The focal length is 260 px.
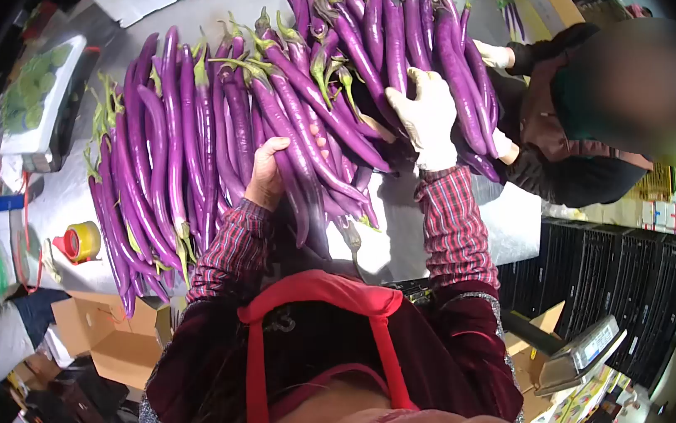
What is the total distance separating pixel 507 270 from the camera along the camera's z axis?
55.97 inches

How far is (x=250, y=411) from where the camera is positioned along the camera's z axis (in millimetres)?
148

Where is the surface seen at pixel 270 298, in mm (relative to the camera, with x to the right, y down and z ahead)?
(-78, 98, 274)

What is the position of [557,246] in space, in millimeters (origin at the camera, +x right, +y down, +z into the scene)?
(1182, 161, 989)

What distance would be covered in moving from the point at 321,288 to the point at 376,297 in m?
0.070

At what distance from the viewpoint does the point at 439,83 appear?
0.339m

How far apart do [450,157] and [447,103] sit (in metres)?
0.087

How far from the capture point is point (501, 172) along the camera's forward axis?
23.74 inches

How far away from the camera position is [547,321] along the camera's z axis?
0.586 m

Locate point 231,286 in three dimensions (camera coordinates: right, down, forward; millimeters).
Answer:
(-164, 113, 355)

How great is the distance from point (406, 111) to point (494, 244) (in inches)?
20.05

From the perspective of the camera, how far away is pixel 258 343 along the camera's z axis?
0.700 feet

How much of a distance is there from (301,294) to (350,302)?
0.055 meters

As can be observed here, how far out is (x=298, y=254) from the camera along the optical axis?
57.6cm

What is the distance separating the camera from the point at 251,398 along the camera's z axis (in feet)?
0.519

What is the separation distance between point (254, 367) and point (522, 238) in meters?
0.792

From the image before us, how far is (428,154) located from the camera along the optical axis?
347mm
